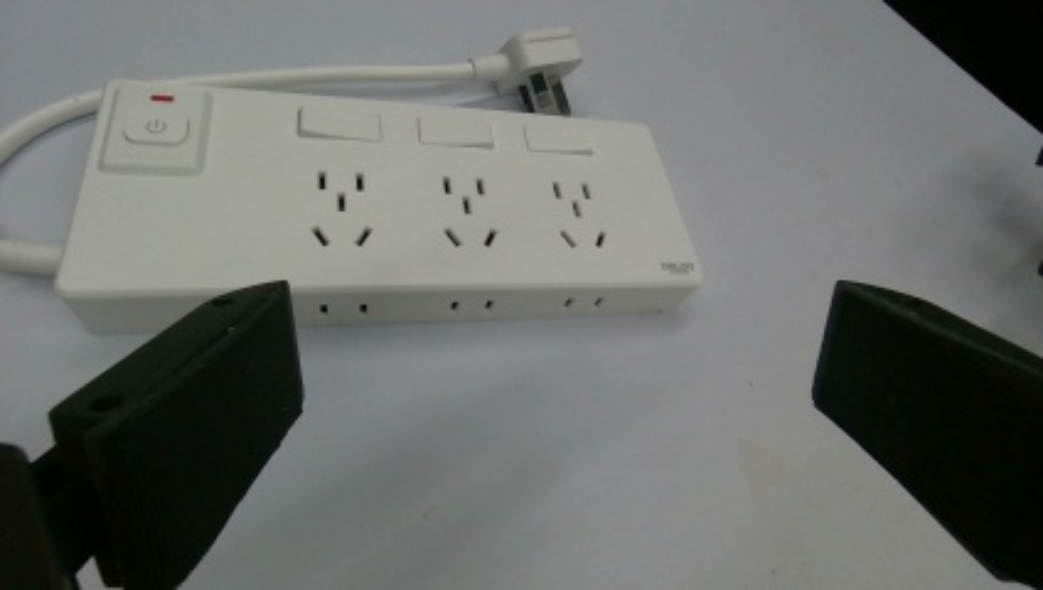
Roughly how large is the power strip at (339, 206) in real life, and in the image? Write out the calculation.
Real span ~ 20.8 cm
Edge pixels: (77, 206), (675, 206)
Span in pixels = 675 - 77 = 598 px
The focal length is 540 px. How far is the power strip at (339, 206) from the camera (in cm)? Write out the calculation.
Depth = focal length * real span / span in pixels = 540 * 20.8 / 598 = 18.8 cm
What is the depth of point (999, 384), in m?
0.066
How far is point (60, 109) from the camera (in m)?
0.194
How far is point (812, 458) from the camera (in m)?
0.214
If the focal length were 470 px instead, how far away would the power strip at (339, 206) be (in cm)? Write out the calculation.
Depth = focal length * real span / span in pixels = 470 * 20.8 / 598 = 16.3 cm
